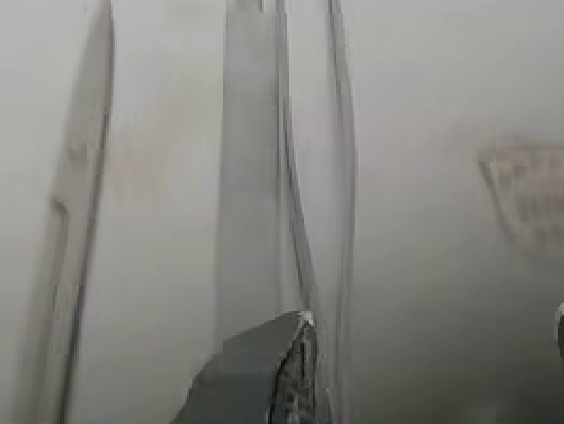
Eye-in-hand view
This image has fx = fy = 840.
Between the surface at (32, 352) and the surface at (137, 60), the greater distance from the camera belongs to the surface at (137, 60).
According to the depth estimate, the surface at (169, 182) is 13.2 cm from the camera.
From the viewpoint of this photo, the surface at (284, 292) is 12.3 cm away.
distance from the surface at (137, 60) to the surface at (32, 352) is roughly 5.3 cm
